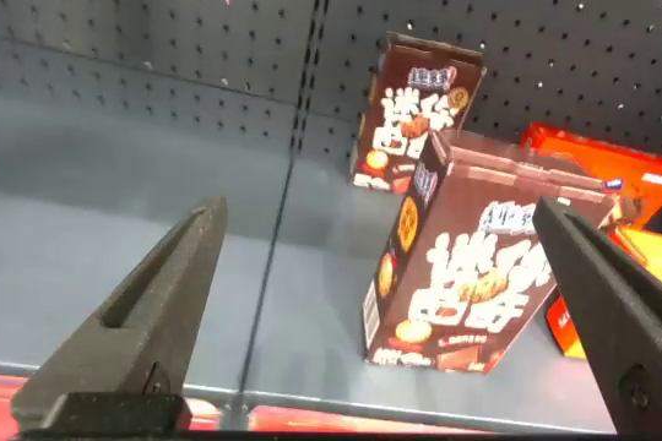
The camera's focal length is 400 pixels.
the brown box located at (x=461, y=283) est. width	9.5 cm.
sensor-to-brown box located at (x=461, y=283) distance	21.8 cm.
